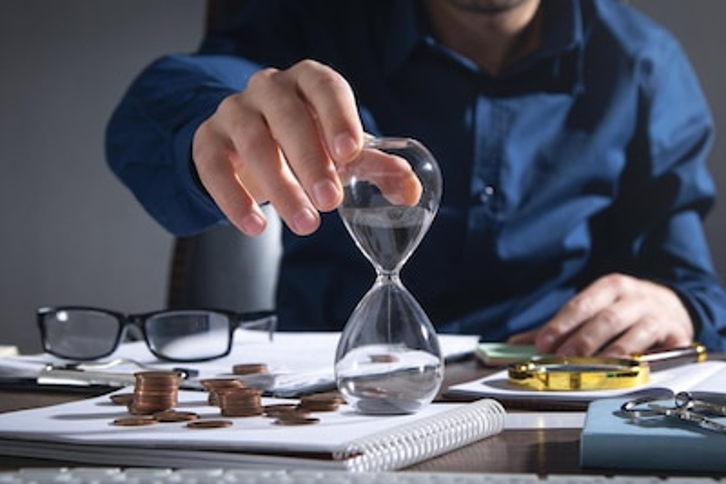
Question: Distance, the magnifying glass at (598, 370) to the spiral notebook at (231, 441)?
Answer: I'd say 0.28 m.

Question: Is the spiral notebook at (231, 441) more in the foreground than the magnifying glass?
Answer: yes

Question: Please give distance of the hourglass at (389, 312) from the eyeglasses at (149, 329).
Answer: It comes to 0.31 m.

Question: Check if the eyeglasses is closer to camera than the hourglass at (389, 312).
Answer: no

Question: If I'm looking through this camera, how far away is point (534, 77)?
Answer: Point (534, 77) sits about 1.95 m away.

Question: Please report the distance between the lens and point (262, 125).
Answer: Roughly 1.16 m.

